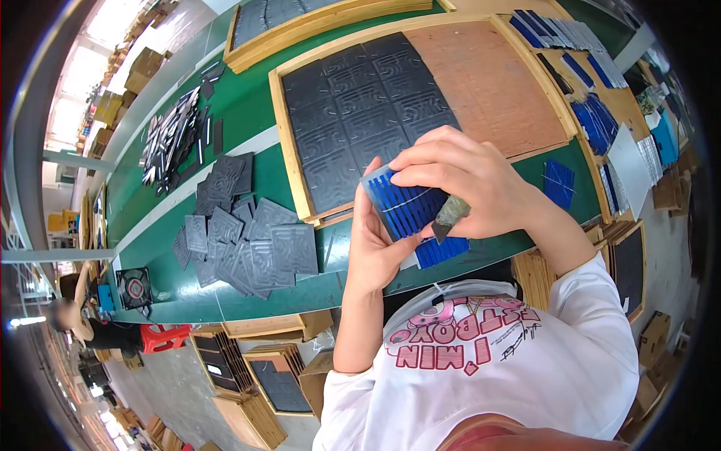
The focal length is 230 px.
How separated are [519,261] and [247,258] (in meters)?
0.991

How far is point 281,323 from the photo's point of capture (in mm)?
873

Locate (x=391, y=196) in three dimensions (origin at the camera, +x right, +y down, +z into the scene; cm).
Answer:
(3.6, -2.8, 22.5)

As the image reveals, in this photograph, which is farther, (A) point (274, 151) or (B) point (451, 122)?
(A) point (274, 151)

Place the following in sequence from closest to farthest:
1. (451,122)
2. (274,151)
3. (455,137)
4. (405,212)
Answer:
(455,137) < (405,212) < (451,122) < (274,151)

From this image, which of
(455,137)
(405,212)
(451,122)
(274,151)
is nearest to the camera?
(455,137)

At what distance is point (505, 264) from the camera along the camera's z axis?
42.2 cm

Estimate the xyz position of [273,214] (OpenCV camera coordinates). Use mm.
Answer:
(-135, -18, 370)

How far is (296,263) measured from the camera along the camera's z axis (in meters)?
0.354

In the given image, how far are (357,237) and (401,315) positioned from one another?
0.888 feet

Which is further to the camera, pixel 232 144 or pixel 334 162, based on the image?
pixel 232 144

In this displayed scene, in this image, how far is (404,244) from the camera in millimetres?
241

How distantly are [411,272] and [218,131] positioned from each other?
0.493 metres

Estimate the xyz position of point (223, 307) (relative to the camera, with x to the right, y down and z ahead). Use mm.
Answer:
(-275, 172, 406)

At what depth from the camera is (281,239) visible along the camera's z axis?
1.163 feet

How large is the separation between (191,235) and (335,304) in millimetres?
344

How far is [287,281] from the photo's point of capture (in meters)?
0.365

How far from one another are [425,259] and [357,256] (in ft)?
0.337

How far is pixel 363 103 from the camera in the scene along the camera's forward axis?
31.7 cm

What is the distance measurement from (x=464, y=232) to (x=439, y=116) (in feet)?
0.606

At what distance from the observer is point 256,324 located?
2.959 ft

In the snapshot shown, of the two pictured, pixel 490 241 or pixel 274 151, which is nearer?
pixel 490 241

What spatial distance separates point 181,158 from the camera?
0.437 metres
